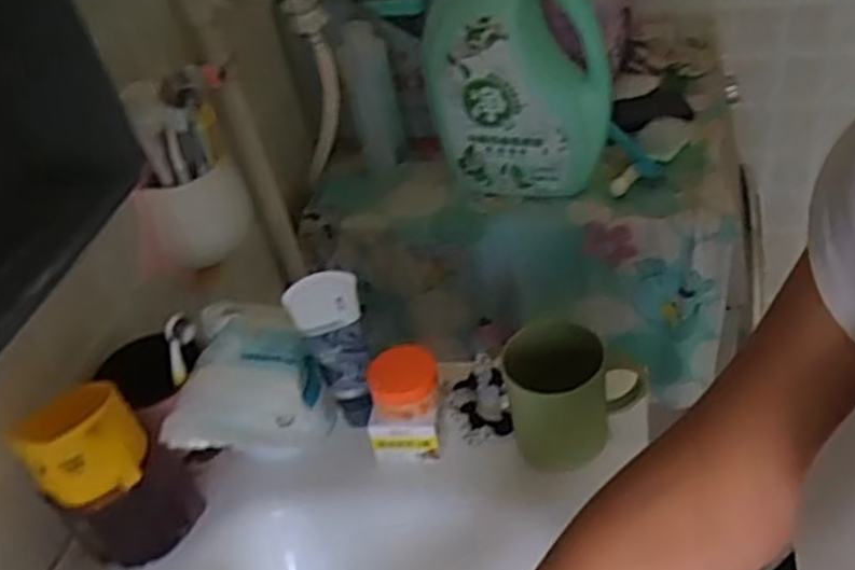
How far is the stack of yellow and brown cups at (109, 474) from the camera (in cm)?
61.5
